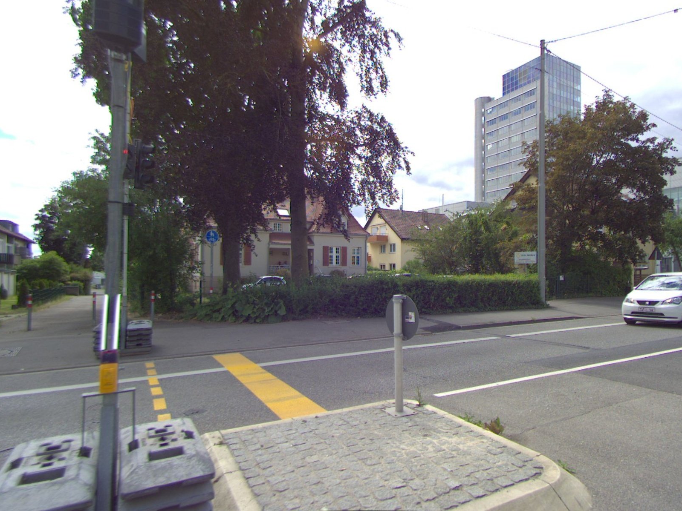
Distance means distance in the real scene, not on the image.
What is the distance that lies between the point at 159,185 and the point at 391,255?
156ft

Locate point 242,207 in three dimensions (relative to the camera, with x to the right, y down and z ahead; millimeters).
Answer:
(-3276, -1551, 14345)

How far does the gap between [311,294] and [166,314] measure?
5414 millimetres

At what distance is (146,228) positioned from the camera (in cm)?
1445

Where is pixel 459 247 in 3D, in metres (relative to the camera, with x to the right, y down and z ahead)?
(9.76, -0.66, 33.84)

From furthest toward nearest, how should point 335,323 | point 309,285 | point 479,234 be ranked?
point 479,234, point 309,285, point 335,323

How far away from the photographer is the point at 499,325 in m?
11.2

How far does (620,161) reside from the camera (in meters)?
18.5

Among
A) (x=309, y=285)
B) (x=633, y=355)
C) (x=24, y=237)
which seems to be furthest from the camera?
(x=24, y=237)

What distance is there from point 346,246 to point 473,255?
1270 centimetres

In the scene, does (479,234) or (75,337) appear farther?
(479,234)

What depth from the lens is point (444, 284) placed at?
1399 cm

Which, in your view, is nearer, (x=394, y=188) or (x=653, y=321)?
(x=653, y=321)

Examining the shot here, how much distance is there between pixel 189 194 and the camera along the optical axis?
13.9m

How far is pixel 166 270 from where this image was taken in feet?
52.2

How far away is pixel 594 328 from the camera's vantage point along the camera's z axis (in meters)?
9.93

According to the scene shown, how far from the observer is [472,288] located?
575 inches

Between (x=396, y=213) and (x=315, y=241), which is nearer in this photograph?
(x=315, y=241)

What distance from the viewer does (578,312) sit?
1370 cm

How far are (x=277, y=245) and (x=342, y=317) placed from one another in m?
27.7

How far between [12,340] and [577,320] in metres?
13.8

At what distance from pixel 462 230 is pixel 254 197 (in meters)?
22.1

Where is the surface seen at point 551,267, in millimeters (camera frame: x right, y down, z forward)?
(11355, 608, 21902)
